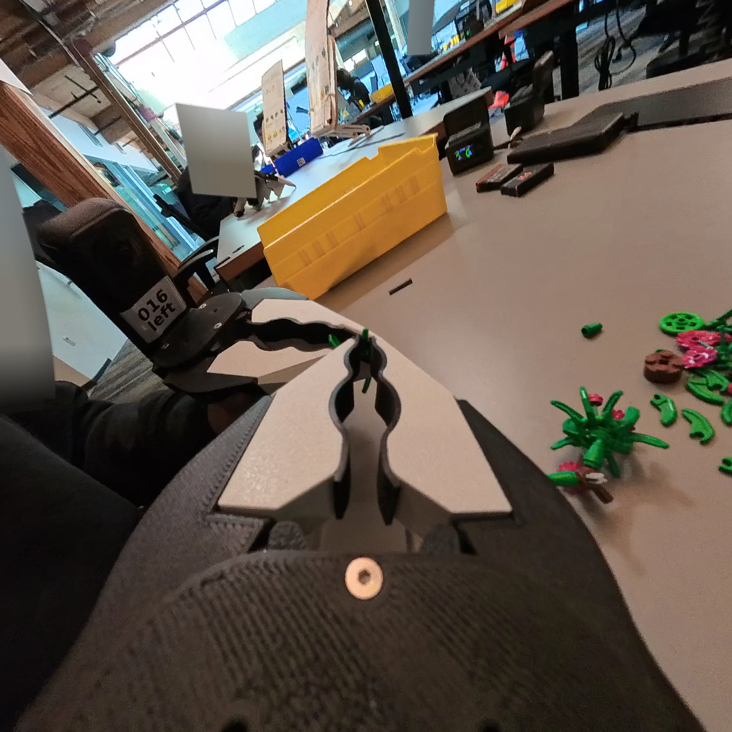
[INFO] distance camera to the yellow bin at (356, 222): 43.1 centimeters
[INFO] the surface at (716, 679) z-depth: 10.2 centimeters
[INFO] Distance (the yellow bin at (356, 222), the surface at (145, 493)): 40.6 centimeters
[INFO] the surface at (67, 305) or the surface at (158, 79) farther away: the surface at (158, 79)
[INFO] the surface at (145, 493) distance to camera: 30.1 centimeters
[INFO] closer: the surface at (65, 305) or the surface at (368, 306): the surface at (368, 306)
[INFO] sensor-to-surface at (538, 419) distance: 19.0 centimeters
